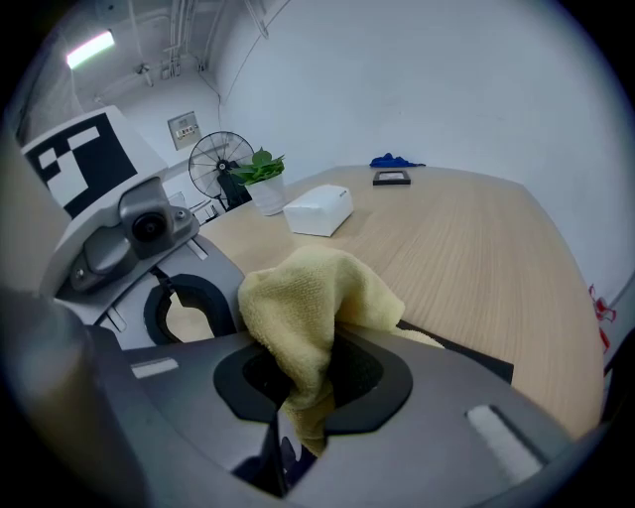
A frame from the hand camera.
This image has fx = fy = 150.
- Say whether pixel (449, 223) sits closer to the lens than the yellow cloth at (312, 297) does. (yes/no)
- No
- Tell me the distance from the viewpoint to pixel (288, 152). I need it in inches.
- Roughly 47.3in
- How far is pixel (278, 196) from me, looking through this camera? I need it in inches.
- Roughly 14.8in
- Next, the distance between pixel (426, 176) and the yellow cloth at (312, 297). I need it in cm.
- Roughly 60.0cm
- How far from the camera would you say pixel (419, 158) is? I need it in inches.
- Roughly 22.1in
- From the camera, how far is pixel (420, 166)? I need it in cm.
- Roughly 57.1cm
